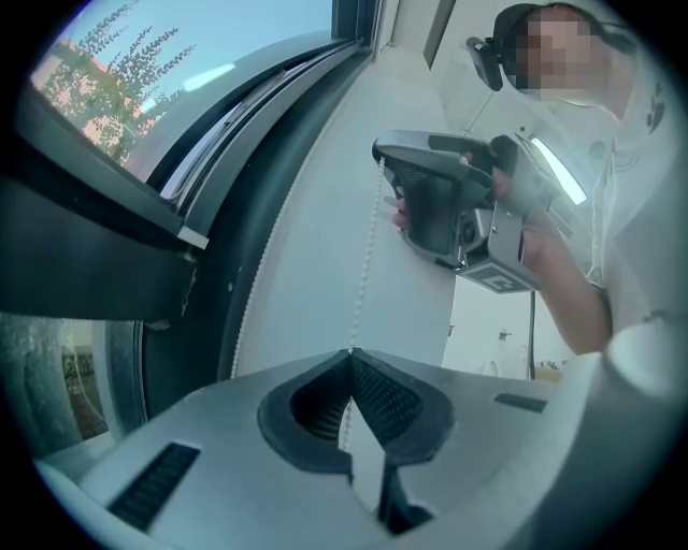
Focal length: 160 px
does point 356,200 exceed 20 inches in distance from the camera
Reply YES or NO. NO
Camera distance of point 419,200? 133 millimeters
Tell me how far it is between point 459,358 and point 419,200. 2228 millimeters
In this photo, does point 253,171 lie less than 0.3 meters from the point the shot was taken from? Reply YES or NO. YES
